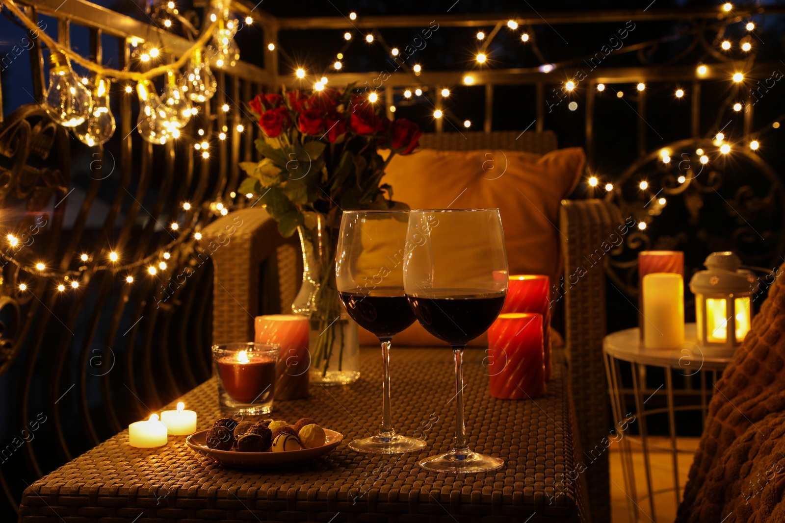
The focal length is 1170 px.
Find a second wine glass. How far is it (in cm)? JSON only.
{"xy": [375, 302], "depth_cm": 115.3}
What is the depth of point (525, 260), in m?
1.848
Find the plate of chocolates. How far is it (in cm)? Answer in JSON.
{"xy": [264, 441], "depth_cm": 108.3}
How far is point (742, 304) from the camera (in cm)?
168.2
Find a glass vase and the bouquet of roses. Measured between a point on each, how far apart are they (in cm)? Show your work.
Glass vase: at (325, 306), depth: about 142.3 cm
Bouquet of roses: at (324, 154), depth: about 140.5 cm
Difference across the image: about 18.3 cm
Depth difference = 142.3 - 140.5 = 1.8 cm
Total distance = sqrt(difference across the image^2 + depth difference^2) = sqrt(18.3^2 + 1.8^2) = 18.4 cm
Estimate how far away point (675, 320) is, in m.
1.710
